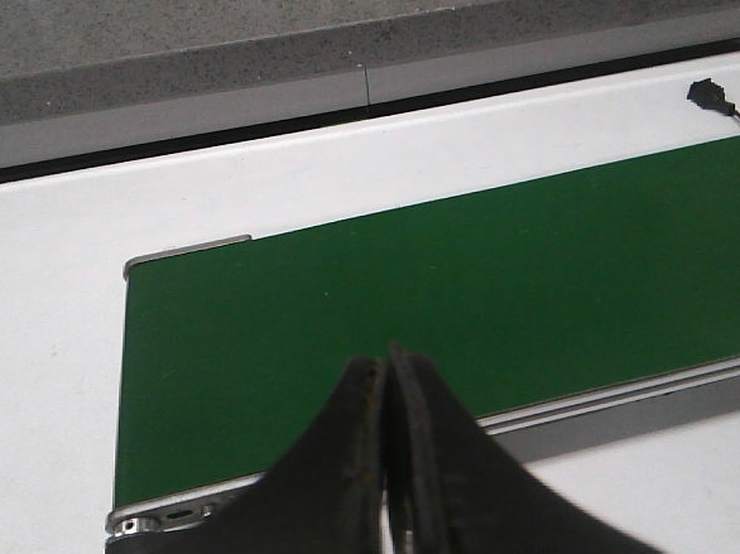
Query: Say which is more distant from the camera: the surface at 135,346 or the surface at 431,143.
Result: The surface at 431,143
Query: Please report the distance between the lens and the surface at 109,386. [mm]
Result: 413 millimeters
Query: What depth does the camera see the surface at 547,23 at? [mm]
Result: 510 millimeters
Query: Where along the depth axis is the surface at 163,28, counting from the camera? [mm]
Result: 500 millimeters
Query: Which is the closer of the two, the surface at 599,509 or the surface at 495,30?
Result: The surface at 599,509
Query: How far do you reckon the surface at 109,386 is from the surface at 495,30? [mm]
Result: 401 millimeters
